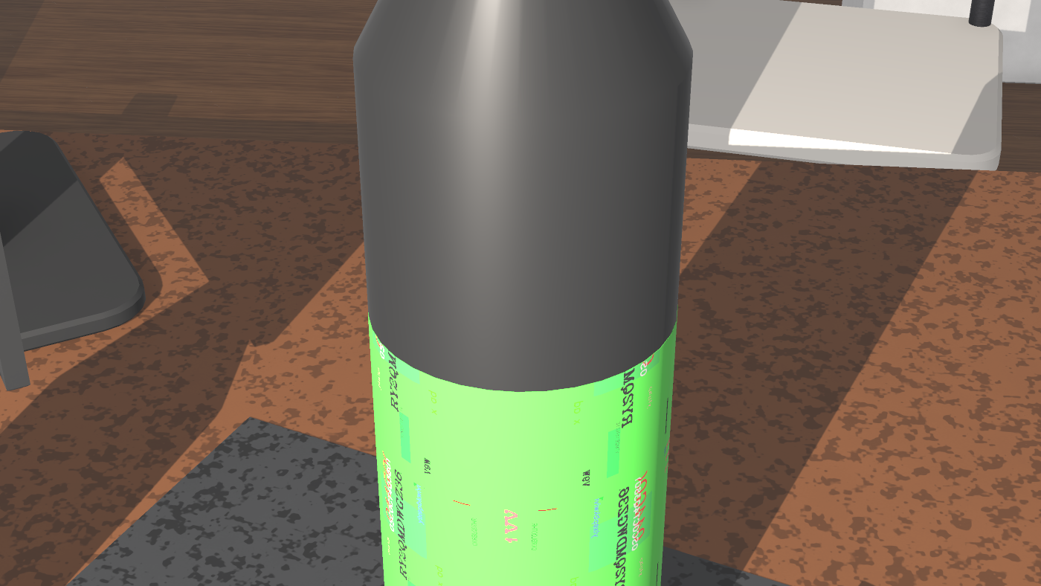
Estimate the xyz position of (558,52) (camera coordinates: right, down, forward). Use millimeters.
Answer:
(9, -57, 365)

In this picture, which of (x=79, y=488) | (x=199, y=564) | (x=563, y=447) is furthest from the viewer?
(x=79, y=488)

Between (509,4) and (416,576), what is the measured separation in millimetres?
179

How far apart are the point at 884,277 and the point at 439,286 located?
41.5 cm

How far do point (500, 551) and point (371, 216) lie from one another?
102 millimetres

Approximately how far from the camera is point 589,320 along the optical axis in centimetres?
39.9

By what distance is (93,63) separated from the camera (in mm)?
3036

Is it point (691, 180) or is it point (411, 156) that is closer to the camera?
point (411, 156)

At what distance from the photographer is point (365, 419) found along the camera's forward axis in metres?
0.659

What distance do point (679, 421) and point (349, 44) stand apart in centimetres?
255.2

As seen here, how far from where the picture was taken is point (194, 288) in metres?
0.750

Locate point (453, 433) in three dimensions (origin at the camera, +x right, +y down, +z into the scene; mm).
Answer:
(-18, 38, 418)

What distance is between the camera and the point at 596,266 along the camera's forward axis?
39.1 centimetres

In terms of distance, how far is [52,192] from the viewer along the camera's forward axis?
0.814m

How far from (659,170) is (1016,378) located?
353mm

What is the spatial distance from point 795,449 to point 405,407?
0.859ft

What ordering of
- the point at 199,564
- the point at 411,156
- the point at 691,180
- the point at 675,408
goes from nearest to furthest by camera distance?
the point at 411,156 < the point at 199,564 < the point at 675,408 < the point at 691,180

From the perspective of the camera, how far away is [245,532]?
1.953ft

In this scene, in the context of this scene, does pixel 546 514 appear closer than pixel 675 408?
Yes

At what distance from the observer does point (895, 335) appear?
715 millimetres

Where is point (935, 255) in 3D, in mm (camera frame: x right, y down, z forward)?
(208, -19, 778)

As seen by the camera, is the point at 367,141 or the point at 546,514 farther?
the point at 546,514

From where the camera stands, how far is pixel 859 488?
61.9 cm
